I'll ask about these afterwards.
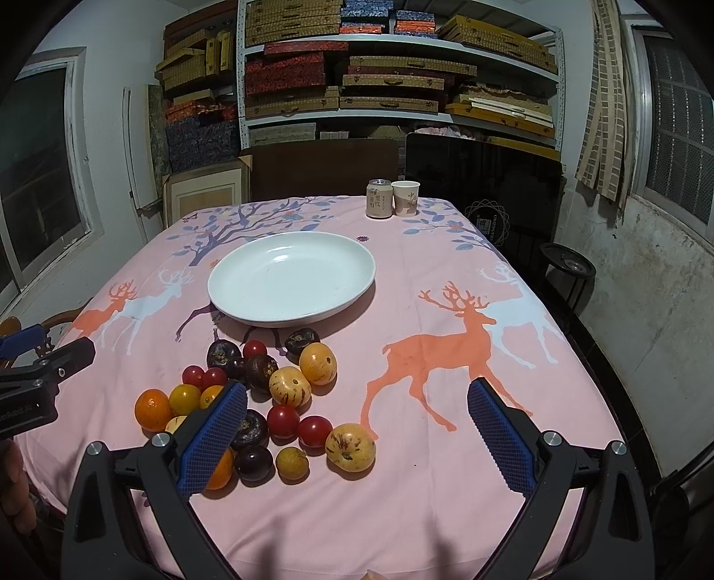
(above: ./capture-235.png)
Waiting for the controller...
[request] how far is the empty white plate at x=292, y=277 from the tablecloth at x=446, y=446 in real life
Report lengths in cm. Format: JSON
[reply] {"result_cm": 33.5}
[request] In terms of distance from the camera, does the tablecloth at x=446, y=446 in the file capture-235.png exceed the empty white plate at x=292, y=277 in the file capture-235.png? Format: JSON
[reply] {"result": false}
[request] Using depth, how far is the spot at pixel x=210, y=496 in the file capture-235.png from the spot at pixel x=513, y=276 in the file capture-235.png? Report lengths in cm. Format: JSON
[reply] {"result_cm": 52.4}
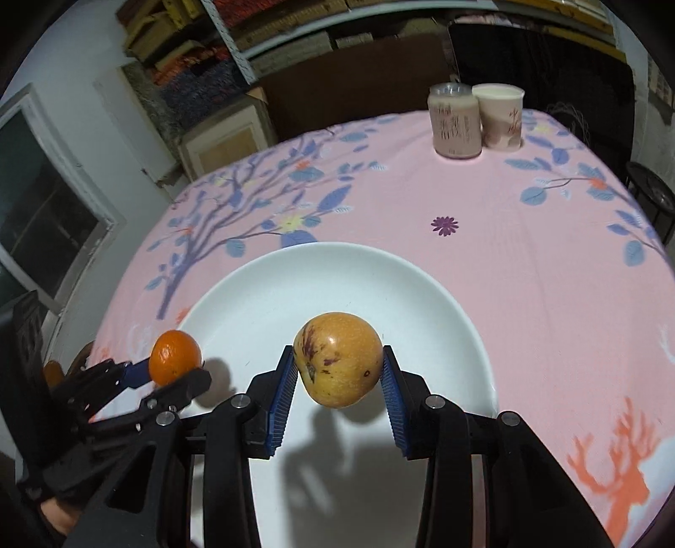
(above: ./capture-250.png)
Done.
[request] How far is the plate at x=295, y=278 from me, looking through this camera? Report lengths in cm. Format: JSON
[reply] {"result_cm": 21.8}
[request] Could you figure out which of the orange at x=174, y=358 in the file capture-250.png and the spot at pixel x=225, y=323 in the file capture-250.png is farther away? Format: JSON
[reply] {"result": "spot at pixel x=225, y=323 in the file capture-250.png"}
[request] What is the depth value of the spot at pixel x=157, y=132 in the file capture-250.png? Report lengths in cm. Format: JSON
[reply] {"result_cm": 104.7}
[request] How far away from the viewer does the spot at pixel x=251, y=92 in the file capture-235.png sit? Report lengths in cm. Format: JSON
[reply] {"result_cm": 104.6}
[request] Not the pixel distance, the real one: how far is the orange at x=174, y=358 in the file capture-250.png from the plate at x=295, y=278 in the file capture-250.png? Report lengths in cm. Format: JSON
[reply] {"result_cm": 11.7}
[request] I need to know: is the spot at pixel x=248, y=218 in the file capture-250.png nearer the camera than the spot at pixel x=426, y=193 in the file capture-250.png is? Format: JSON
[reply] {"result": false}
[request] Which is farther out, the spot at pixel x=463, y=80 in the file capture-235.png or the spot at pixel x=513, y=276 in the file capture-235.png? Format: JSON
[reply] {"result": "spot at pixel x=463, y=80 in the file capture-235.png"}
